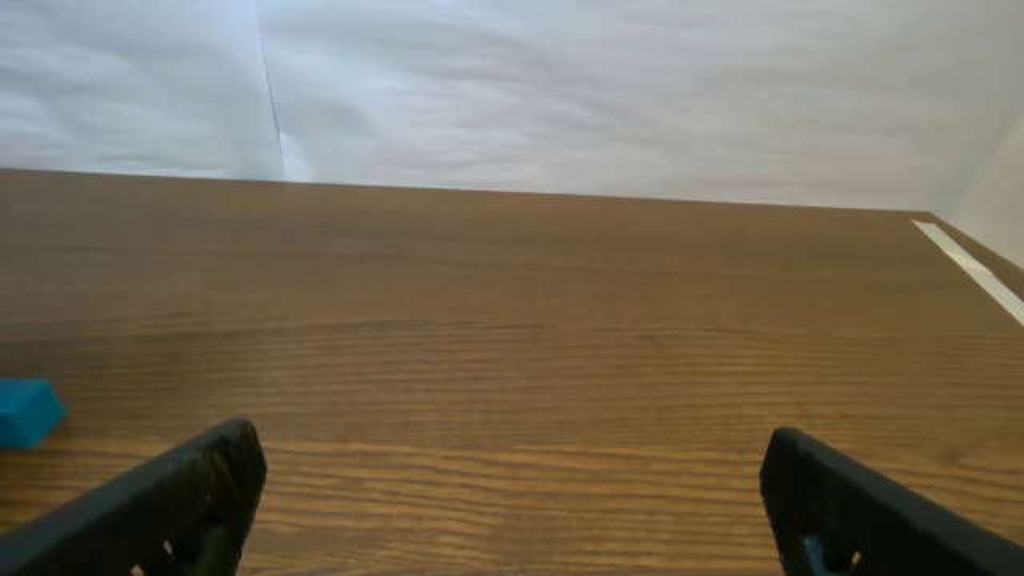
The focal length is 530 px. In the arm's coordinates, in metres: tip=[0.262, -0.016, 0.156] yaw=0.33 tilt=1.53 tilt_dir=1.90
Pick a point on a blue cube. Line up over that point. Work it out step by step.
Blue cube: pixel (29, 405)
Spot straight below the gripper: below the picture
Gap right in the picture ≈ -0.257 m
Gap up in the picture ≈ 0.138 m
Picture right, in the arm's axes = (cos(yaw), sin(yaw)) = (cos(0.33), sin(0.33)) = (0.946, 0.324)
Picture up, in the arm's axes = (-sin(yaw), cos(yaw)) = (-0.324, 0.946)
Move = gap right · picture right + gap up · picture up = -0.257 · (0.946, 0.324) + 0.138 · (-0.324, 0.946) = (-0.288, 0.047) m
Goal = tip + move = (0.262, -0.016) + (-0.288, 0.047) = (-0.026, 0.031) m
Distance to move = √((-0.288)² + 0.047²) = 0.292 m
Already lined up (within 0.02 m)? 0.292 ≥ 0.02, so no
